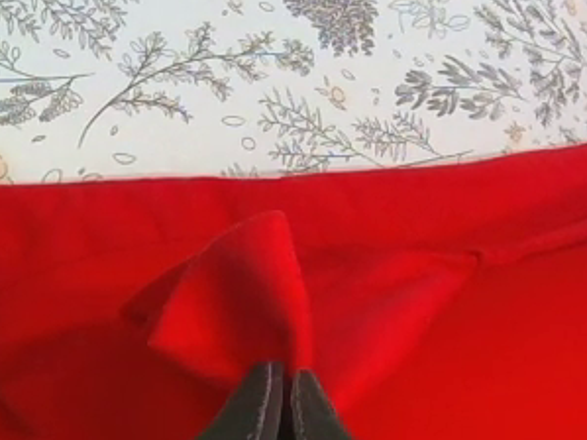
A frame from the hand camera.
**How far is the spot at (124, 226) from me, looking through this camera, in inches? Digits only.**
11.2

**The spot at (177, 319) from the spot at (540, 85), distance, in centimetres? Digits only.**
37.3

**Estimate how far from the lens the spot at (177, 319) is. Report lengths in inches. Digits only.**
6.5

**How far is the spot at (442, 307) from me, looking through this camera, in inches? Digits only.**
14.4

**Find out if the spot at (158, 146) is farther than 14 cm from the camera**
yep

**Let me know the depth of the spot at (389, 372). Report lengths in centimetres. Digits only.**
34.2

